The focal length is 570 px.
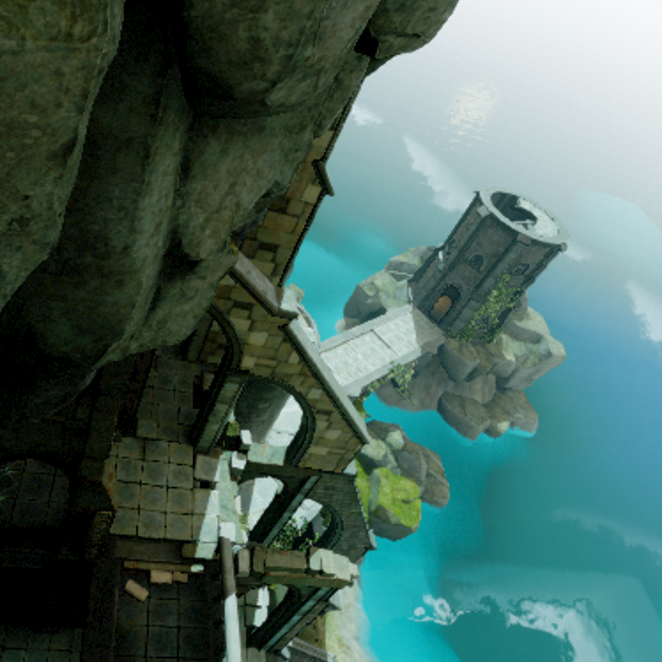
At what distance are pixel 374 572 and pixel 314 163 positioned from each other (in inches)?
1076

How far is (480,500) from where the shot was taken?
4908 centimetres

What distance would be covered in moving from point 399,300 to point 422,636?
24195 millimetres

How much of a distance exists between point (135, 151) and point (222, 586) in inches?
574

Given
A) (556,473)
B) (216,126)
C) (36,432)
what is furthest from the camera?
(556,473)

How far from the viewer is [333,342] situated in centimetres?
4027

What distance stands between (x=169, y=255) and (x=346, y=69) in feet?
14.1

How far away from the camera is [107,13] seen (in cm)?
306

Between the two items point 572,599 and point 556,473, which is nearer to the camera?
point 572,599

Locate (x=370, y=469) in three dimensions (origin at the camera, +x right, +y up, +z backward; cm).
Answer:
(224, -870, -3778)

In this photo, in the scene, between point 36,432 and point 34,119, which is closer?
point 34,119

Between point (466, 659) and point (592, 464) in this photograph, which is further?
point (592, 464)

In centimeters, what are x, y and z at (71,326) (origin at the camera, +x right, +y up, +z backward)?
(-353, 6, -726)

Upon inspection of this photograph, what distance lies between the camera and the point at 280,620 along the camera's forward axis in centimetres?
2301

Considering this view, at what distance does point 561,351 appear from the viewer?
51254 mm

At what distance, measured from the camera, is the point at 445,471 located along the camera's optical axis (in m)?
46.6

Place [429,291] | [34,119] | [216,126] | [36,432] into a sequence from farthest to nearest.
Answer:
[429,291] > [36,432] > [216,126] > [34,119]

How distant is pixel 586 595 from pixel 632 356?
38.8 meters

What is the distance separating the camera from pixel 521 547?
52.1 m

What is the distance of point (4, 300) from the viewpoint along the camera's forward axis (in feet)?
14.1

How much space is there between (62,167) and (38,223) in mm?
546

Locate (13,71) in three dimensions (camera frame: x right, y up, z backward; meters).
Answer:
(-1.82, 1.49, -2.90)

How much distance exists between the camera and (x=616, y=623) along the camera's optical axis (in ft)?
160
